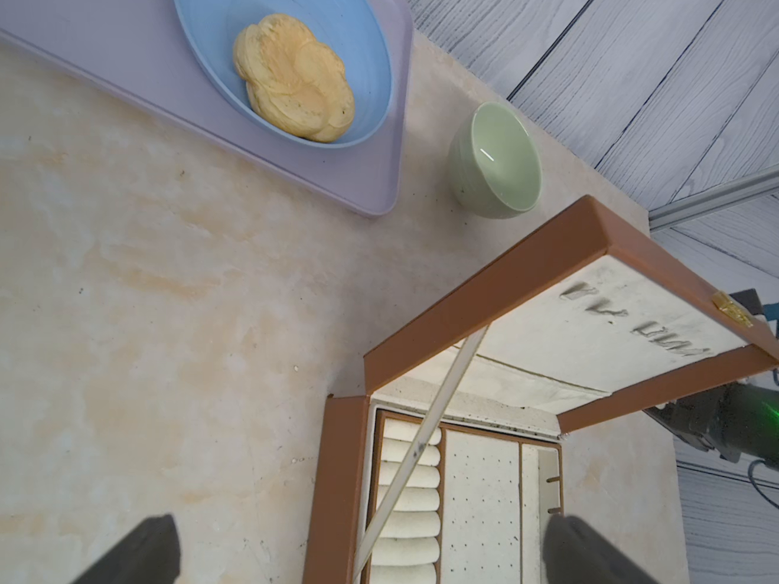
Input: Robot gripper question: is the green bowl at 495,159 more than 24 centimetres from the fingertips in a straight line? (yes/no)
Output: yes
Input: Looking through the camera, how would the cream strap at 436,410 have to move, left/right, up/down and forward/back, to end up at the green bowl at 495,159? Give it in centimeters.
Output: right by 12.2 centimetres, up by 20.3 centimetres, forward by 24.0 centimetres
